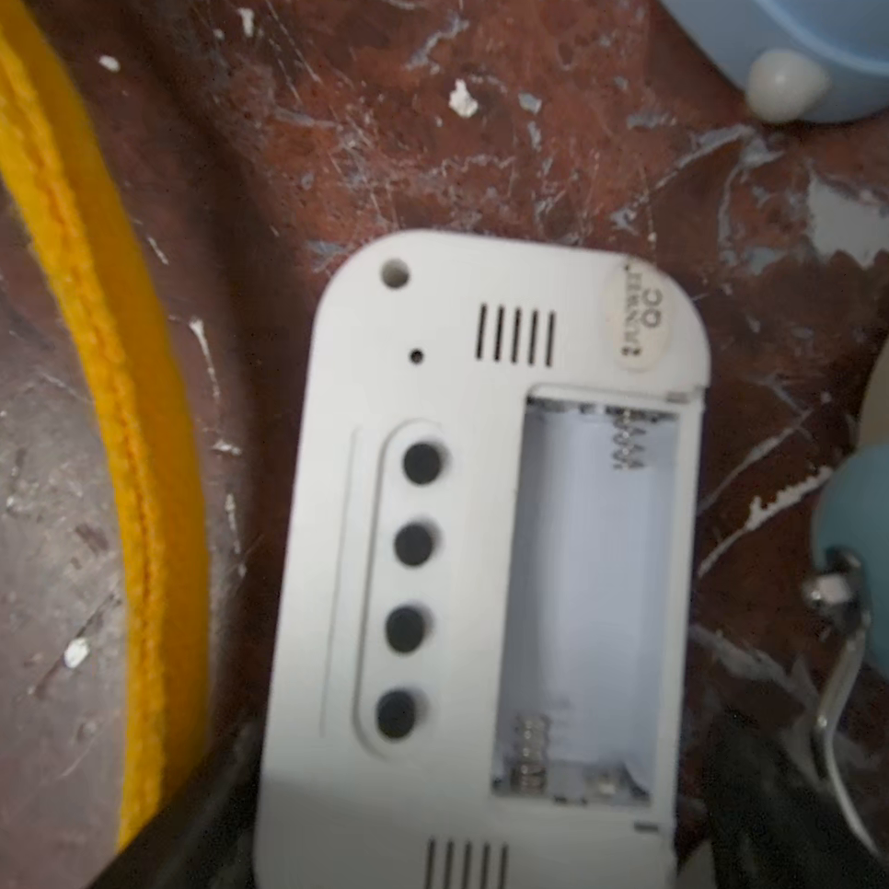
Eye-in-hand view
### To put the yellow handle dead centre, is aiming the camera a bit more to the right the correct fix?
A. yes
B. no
B. no

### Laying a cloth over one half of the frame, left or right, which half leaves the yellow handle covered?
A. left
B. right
A. left

